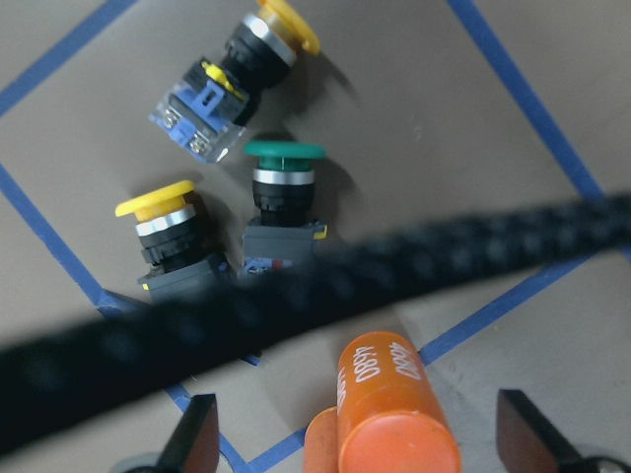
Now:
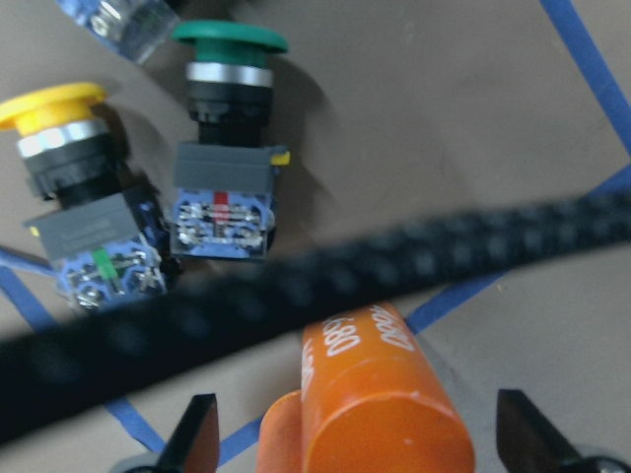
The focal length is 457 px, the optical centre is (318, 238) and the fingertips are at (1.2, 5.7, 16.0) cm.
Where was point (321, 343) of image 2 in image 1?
[352, 372]
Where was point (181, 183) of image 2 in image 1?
[249, 254]
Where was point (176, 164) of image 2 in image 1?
[246, 240]
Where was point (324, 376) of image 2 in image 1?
[354, 397]
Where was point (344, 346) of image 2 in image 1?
[368, 375]
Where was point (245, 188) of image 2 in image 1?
[295, 257]
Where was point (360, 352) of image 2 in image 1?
[380, 380]
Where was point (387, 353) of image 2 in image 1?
[400, 381]
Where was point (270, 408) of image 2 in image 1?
[313, 420]
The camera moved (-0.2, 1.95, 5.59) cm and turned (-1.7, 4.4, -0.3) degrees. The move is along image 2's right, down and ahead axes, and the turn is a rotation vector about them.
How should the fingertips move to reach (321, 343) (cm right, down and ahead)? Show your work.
Same point in image 1: (352, 372)
Lens distortion: small
Without the rotation = (352, 372) rotated by (1.7, -4.4, 0.3) degrees = (316, 357)
Parallax in y = 357 − 343 = 14 px
Pixels from centre = 357 − 238 = 119 px
Depth = (focal length × move down − pixels from centre × move ahead) / parallax = (457 × 1.95 − 119 × 5.59) / 14 = (891.15 − 665.21) / 14 = 225.94 / 14 = 16.1 cm
Right of the camera = (x − centre x) × depth / focal length = (321 − 318) × 16.1 / 457 = 0.1 cm
Down from the camera = (y − centre y) × depth / focal length = (343 − 238) × 16.1 / 457 = 3.7 cm
Offset = (right, down, depth) − fingertips = (0.1, 3.7, 16.1) − (1.2, 5.7, 16.0) = (-1.1, -2.0, 0.1) cm
Would the fingertips close on that exact spot? no
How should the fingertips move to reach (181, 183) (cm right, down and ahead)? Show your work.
Same point in image 1: (249, 254)
Lens distortion: small
Without the rotation = (249, 254) rotated by (1.7, -4.4, 0.3) degrees = (213, 240)
Parallax in y = 240 − 183 = 57 px
Pixels from centre = 240 − 238 = 2 px
Depth = (focal length × move down − pixels from centre × move ahead) / parallax = (457 × 1.95 − 2 × 5.59) / 57 = (891.15 − 11.18) / 57 = 879.97 / 57 = 15.4 cm
Right of the camera = (x − centre x) × depth / focal length = (181 − 318) × 15.4 / 457 = -4.6 cm
Down from the camera = (y − centre y) × depth / focal length = (183 − 238) × 15.4 / 457 = -1.9 cm
Offset = (right, down, depth) − fingertips = (-4.6, -1.9, 15.4) − (1.2, 5.7, 16.0) = (-5.8, -7.6, -0.6) cm
Would the fingertips close on that exact spot? no
